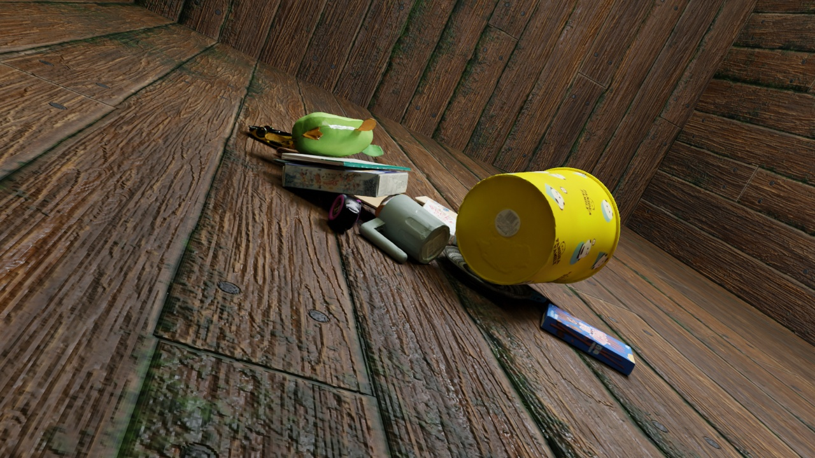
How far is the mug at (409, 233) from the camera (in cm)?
99.3
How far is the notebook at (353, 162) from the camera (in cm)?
111.1
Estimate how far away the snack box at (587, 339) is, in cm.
97.9
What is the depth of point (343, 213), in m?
0.935
